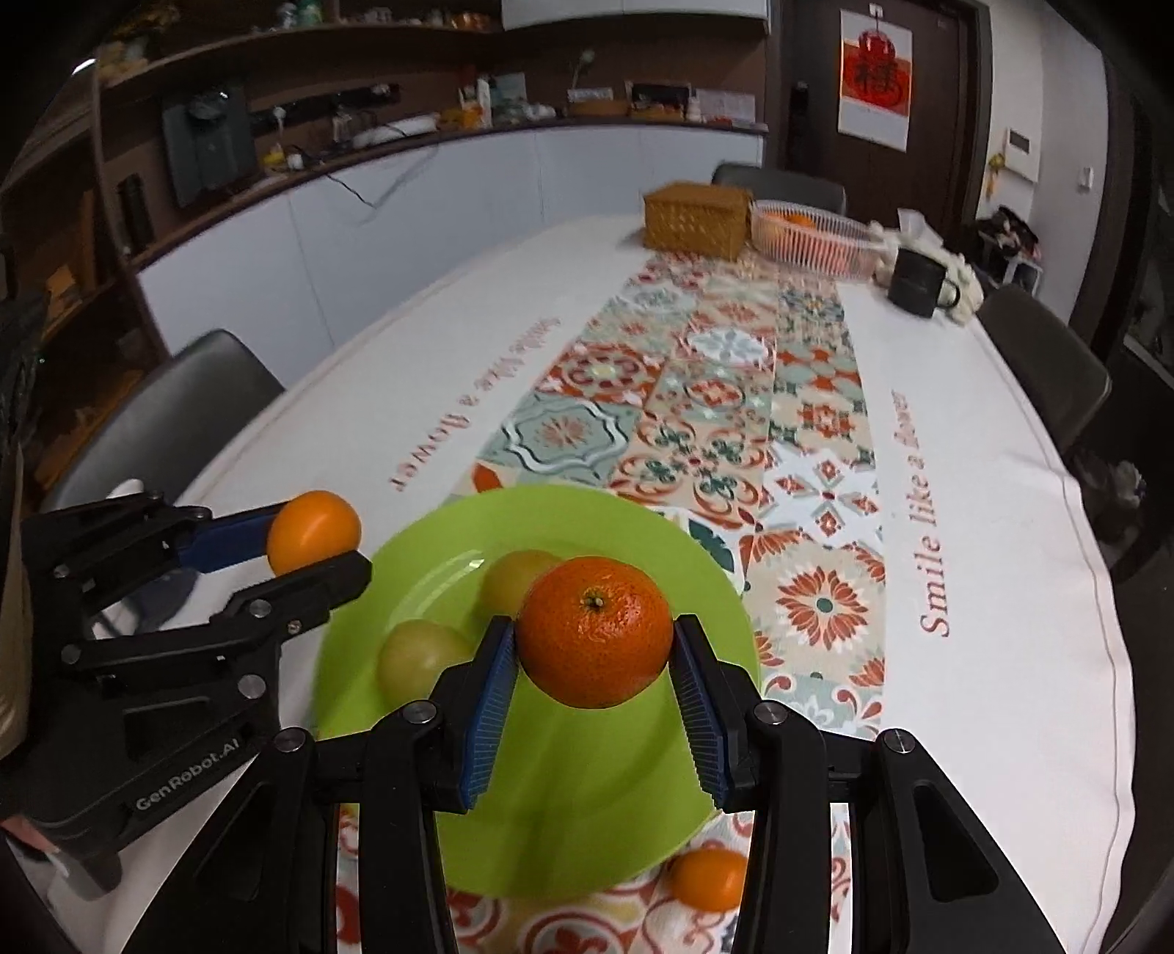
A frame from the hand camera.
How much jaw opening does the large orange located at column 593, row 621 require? About 38 millimeters.
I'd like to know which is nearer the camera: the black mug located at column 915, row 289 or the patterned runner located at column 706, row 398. The patterned runner.
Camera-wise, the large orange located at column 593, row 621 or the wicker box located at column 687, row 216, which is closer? The large orange.
